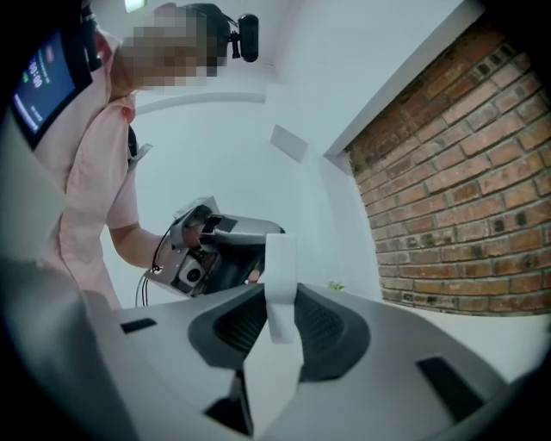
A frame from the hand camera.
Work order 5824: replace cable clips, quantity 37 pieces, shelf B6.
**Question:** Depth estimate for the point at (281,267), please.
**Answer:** The depth is 9.9 centimeters.

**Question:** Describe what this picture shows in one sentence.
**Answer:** A wide-angle view past a gripper shows a person in a light pink shirt, with their face blurred out, holding a grey and black device in a white room with a brick wall on the right.

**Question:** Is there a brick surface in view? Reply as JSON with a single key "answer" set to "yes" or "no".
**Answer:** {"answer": "yes"}

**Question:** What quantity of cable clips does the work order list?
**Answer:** The work order lists 37 pieces.

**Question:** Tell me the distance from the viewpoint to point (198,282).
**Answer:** Roughly 13.6 centimeters.

